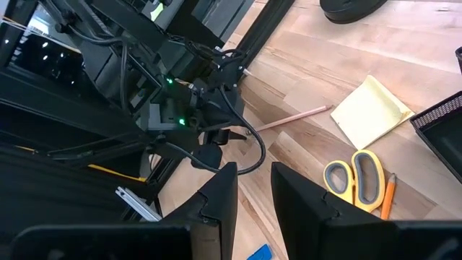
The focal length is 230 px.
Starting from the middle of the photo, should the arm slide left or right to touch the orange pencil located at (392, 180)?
right
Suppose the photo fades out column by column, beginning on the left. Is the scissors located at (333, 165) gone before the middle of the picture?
no
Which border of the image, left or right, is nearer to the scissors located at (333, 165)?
right
